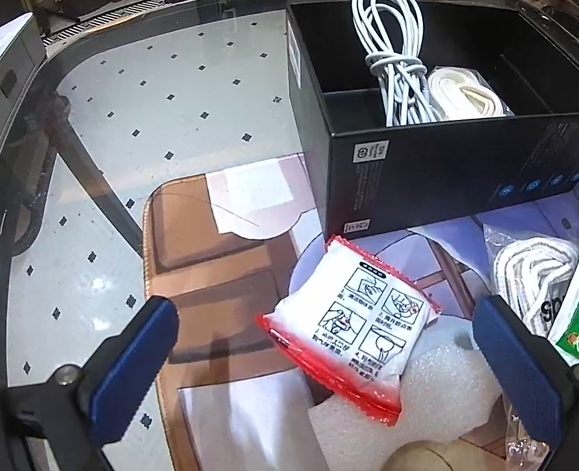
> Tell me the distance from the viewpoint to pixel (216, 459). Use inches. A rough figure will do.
5 inches
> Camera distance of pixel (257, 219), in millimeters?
186 millimeters
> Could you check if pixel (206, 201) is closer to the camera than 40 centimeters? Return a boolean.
true
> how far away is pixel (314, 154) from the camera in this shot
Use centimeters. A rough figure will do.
16 centimeters
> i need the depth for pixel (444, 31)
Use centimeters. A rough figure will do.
19 centimeters
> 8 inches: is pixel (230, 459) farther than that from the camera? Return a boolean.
false
